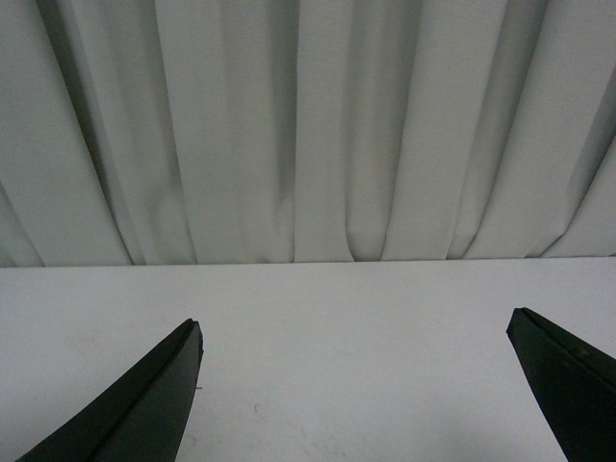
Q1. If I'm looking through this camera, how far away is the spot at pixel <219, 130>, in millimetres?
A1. 440 millimetres

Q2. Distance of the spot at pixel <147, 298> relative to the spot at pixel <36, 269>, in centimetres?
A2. 20.6 centimetres

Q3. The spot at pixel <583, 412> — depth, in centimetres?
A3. 7.7 centimetres

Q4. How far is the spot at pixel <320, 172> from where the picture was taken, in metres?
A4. 0.465 metres

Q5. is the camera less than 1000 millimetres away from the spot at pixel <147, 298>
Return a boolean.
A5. True

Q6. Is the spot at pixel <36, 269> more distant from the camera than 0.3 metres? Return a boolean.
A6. True

